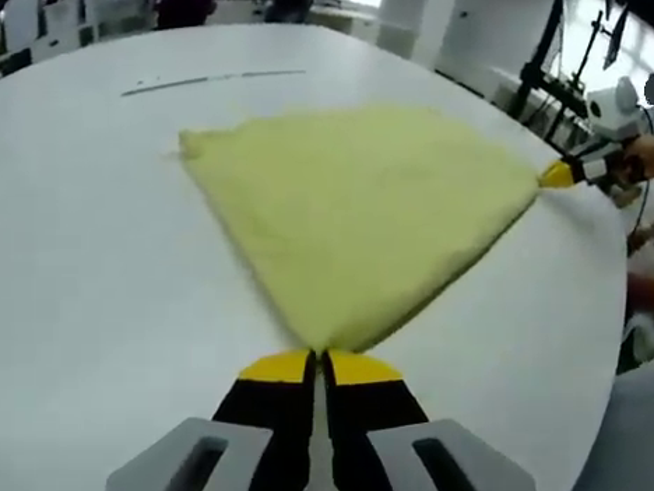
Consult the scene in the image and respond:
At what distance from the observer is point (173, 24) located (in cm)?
128.9

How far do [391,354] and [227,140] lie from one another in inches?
8.32

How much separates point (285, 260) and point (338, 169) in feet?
0.334

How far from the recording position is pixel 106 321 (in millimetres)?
120

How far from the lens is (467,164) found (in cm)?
29.4

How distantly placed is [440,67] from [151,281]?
17.716 feet

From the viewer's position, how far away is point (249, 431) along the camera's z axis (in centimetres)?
6.1

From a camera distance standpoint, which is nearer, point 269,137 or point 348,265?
point 348,265

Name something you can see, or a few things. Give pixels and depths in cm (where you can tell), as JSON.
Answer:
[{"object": "white desk", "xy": [25, 288]}, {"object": "cloth", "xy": [361, 211], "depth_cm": 19.9}]

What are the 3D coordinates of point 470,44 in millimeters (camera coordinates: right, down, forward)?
(2342, -3153, 3533)

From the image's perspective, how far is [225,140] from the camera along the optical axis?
9.31 inches

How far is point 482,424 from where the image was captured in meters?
0.122

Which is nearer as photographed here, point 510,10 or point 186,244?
point 186,244

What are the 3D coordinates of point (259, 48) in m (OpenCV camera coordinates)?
(-0.140, -0.412, 0.513)

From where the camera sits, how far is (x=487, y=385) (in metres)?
0.138

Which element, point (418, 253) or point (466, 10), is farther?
point (466, 10)

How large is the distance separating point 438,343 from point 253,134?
8.78 inches

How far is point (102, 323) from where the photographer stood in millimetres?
118
